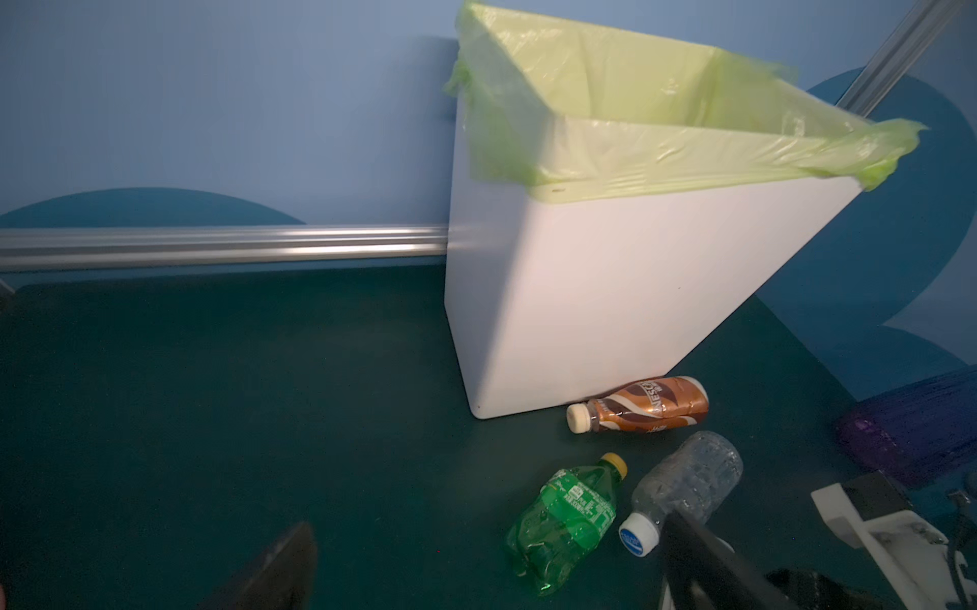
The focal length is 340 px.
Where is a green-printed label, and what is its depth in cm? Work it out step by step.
Location: (571, 500)
Edges: (563, 523), (592, 490)
Size in pixels = √((592 - 563)² + (523 - 490)²) = 44 px
Real size ≈ 4.2 cm
Distance = focal length × real size / size in pixels = 340 × 4.2 / 44 = 32.5 cm
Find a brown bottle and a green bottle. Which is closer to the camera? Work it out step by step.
Brown bottle: pixel (663, 403), depth ≈ 39.5 cm
Green bottle: pixel (557, 530), depth ≈ 31.2 cm
Depths: 31.2 < 39.5
Closer: green bottle
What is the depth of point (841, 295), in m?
0.577
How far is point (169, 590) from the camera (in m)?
0.271
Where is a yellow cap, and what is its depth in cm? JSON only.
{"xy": [612, 458], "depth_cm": 37.5}
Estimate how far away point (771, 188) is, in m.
0.220
